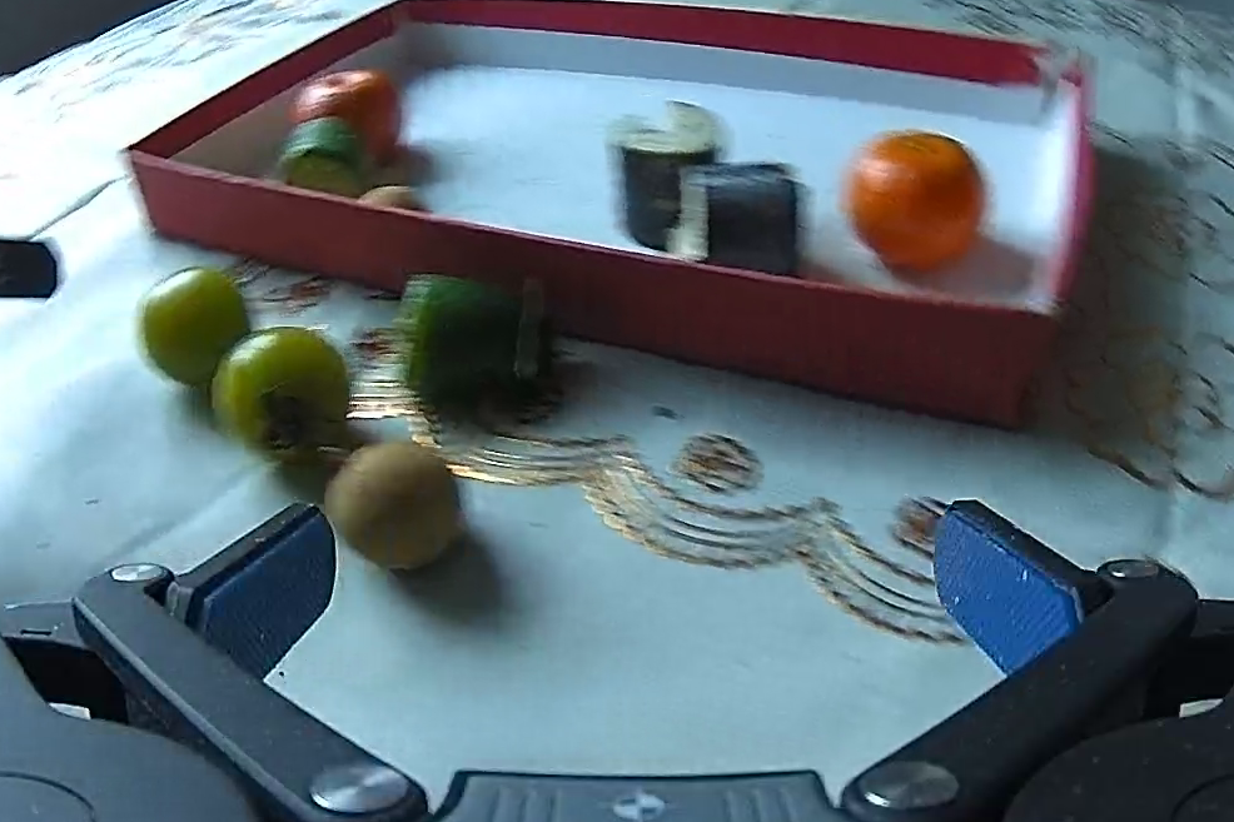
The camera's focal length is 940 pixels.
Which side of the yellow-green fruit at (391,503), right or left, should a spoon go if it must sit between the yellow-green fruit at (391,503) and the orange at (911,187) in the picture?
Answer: right
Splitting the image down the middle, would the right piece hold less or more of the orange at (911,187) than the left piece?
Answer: more
